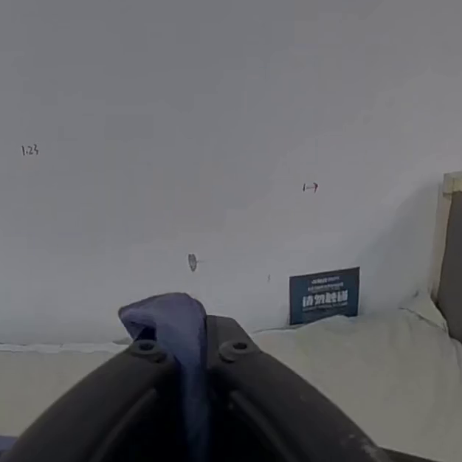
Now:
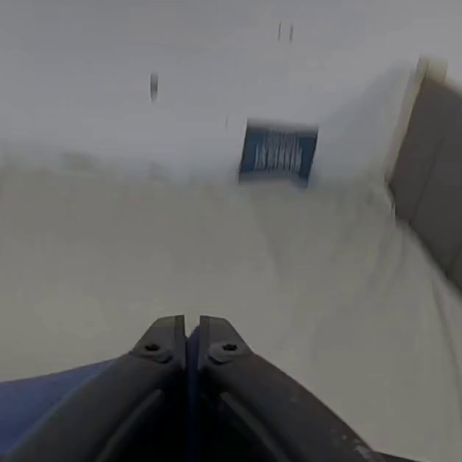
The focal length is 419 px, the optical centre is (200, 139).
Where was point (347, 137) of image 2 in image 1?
[388, 265]
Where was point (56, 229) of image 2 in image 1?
hidden
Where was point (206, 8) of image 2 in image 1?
[225, 179]
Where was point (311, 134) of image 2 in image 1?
[353, 271]
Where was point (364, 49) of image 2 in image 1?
[387, 176]
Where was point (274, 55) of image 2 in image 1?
[301, 207]
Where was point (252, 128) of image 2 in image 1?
[295, 280]
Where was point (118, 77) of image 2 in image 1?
[154, 258]
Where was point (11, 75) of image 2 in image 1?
[50, 271]
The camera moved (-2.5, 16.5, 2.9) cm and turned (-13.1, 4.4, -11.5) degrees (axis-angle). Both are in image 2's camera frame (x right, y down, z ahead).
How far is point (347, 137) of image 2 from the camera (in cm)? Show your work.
In image 1: (388, 265)
Lens distortion: too large to triangulate
Estimated depth ≈ 101.0 cm
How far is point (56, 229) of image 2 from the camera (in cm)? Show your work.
In image 1: hidden, so can't triangulate
Estimated depth ≈ 69.0 cm
